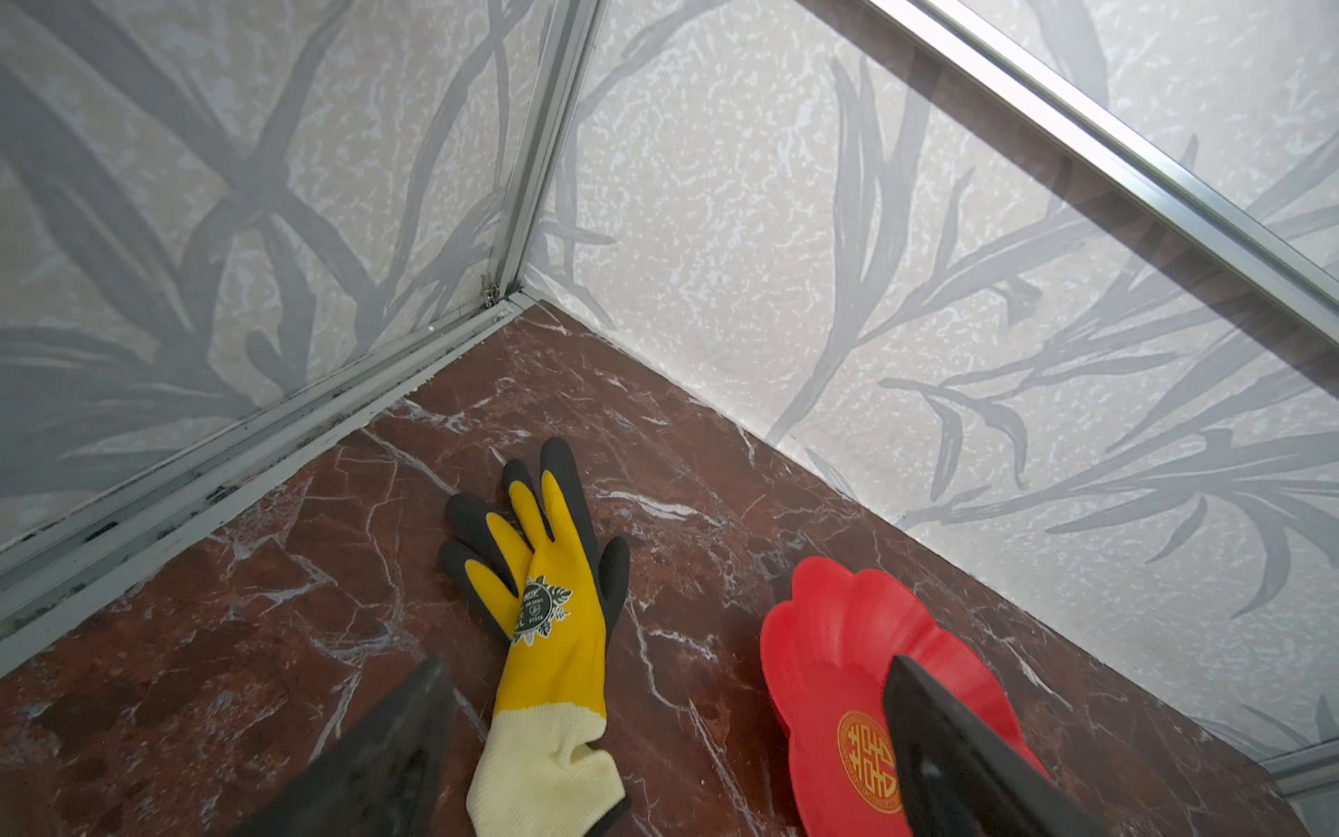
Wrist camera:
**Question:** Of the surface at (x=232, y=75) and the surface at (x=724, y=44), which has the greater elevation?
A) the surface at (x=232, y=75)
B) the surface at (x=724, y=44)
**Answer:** B) the surface at (x=724, y=44)

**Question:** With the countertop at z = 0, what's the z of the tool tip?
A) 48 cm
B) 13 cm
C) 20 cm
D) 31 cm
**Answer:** C) 20 cm

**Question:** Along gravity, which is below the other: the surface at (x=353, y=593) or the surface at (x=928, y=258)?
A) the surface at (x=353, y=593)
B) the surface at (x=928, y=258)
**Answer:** A) the surface at (x=353, y=593)

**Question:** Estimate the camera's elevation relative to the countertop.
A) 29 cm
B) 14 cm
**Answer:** A) 29 cm

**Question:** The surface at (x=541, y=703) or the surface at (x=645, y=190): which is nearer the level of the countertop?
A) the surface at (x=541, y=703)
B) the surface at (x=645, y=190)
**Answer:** A) the surface at (x=541, y=703)

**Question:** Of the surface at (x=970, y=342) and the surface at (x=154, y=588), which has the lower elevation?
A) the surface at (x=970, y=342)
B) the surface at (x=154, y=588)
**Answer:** B) the surface at (x=154, y=588)

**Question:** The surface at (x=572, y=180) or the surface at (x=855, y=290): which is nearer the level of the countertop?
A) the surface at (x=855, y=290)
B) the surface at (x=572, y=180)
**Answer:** B) the surface at (x=572, y=180)

